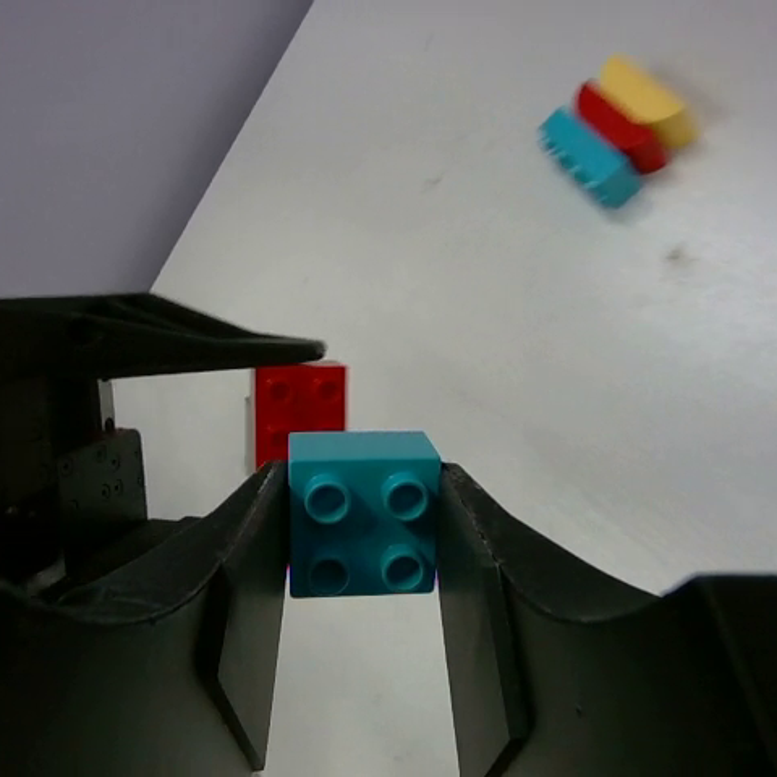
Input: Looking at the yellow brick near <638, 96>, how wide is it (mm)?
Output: 22
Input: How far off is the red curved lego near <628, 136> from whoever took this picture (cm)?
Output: 34.7
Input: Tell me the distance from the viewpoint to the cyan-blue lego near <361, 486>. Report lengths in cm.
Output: 13.1
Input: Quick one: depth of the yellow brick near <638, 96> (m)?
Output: 0.349
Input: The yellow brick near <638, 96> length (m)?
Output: 0.066
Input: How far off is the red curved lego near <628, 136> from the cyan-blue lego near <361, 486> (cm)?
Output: 30.5
